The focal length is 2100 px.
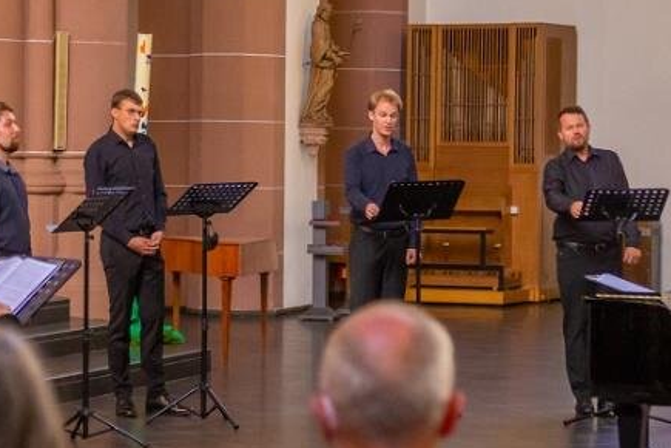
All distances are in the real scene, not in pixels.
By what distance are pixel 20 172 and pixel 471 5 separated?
680 centimetres

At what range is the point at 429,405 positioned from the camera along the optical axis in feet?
8.85

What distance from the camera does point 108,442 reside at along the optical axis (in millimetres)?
10269

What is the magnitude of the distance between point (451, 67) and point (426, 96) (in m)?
0.34

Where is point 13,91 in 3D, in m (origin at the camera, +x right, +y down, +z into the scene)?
(-2.11, -0.86, 13.71)

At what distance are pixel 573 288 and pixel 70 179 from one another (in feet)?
13.2

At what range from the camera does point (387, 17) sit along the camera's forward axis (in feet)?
61.4

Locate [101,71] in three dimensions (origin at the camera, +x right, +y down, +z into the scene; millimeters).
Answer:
(-1569, -1017, 14013)

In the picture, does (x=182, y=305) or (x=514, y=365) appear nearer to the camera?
(x=514, y=365)

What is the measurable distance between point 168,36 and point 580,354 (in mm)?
6691

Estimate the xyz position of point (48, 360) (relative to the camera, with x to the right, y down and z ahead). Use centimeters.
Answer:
(-169, 80, 1232)

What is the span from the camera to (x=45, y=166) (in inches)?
538

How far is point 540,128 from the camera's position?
18183mm

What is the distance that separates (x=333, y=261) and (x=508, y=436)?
22.5 ft

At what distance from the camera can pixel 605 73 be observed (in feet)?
62.0

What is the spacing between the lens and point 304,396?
11.9m

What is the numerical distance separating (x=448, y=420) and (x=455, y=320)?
45.8ft

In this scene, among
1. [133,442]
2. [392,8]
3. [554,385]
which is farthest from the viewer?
[392,8]

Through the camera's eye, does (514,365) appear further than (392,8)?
No

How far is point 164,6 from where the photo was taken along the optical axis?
55.8ft

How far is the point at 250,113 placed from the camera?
16506 mm

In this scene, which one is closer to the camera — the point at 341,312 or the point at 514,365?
the point at 514,365

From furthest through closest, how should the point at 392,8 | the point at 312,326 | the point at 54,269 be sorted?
the point at 392,8 > the point at 312,326 > the point at 54,269
